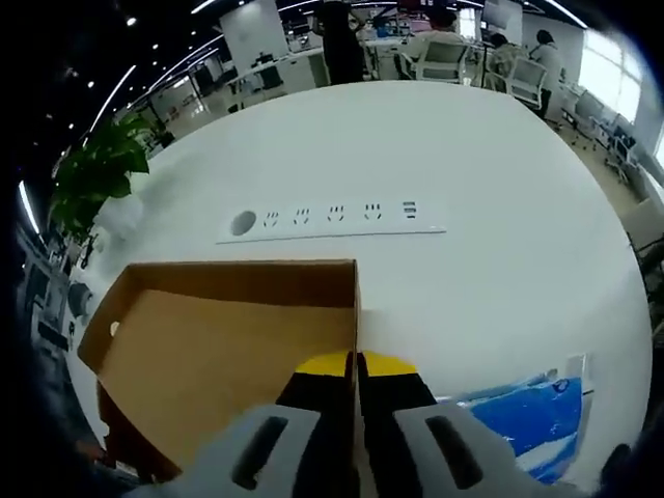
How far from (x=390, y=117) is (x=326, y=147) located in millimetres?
155

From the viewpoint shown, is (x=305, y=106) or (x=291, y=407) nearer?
(x=291, y=407)

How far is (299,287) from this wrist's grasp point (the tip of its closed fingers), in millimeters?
63

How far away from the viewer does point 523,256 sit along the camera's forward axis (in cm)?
18.3

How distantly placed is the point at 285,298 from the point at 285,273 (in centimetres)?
3.3

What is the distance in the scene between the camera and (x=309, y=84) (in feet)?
7.04

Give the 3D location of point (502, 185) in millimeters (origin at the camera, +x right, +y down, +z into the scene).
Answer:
(212, -94, 238)

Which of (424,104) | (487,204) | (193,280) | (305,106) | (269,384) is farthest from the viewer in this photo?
(305,106)

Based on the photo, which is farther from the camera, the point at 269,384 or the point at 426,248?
the point at 426,248

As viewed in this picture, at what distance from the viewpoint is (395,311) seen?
18.0 cm

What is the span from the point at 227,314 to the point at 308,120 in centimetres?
41.8

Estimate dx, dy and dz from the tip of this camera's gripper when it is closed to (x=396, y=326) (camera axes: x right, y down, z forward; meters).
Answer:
(0.028, 0.006, 0.046)

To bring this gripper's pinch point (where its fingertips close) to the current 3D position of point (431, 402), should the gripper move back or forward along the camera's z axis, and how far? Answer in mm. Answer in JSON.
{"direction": "back", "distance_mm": 65}

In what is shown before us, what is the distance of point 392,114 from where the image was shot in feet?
1.22

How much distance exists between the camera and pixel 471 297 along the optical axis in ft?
0.57

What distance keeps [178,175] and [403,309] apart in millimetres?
611

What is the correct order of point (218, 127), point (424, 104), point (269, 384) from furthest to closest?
point (218, 127), point (424, 104), point (269, 384)

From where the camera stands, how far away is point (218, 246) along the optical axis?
254mm

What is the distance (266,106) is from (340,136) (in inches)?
16.88

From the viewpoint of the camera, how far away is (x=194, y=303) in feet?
0.62

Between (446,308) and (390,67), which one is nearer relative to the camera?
(446,308)

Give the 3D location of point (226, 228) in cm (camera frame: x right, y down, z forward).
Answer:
(-17.0, -3.4, 26.8)

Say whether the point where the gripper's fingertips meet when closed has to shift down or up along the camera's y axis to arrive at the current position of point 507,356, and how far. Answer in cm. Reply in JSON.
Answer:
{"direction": "down", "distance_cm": 3.5}

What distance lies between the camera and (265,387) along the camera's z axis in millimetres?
136

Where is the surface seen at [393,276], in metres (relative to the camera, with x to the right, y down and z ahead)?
(0.041, 0.021, 0.197)

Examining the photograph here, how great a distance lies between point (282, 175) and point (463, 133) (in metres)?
0.32

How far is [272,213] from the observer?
0.27 m
